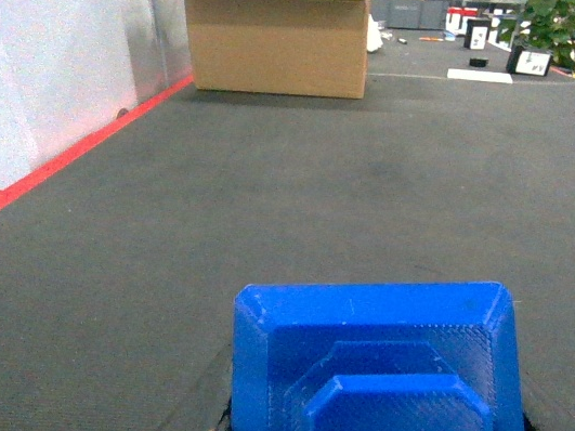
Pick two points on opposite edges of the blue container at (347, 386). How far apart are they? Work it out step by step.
Actual size ≈ 4.5 cm
Endpoints: (233, 386), (519, 386)
Apparent size = 519 - 233 = 286 px
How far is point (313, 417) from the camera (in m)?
0.06
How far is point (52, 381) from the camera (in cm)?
35.7
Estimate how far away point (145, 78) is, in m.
1.10
